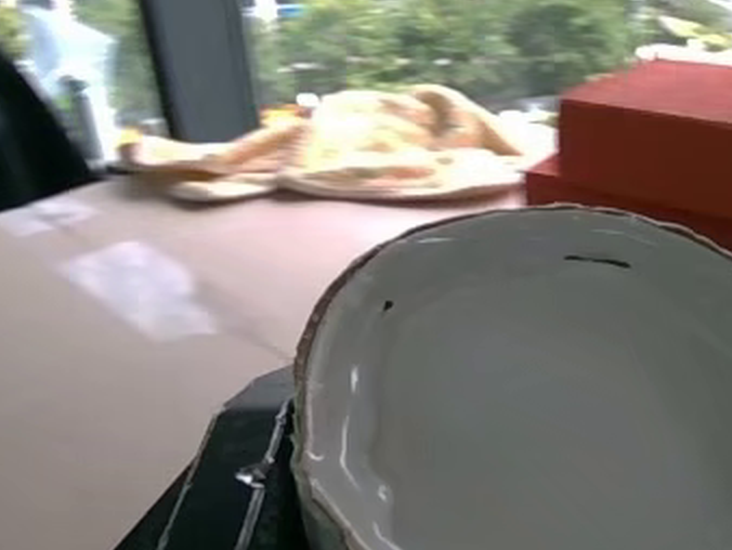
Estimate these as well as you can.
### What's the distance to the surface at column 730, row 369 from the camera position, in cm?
7.2 cm

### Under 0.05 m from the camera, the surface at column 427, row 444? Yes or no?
no

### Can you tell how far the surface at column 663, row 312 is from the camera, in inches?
3.0 in

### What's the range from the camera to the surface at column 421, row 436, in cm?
7.3 cm

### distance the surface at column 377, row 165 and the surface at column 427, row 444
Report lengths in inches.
21.4 in

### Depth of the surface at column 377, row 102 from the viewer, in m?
0.701 m

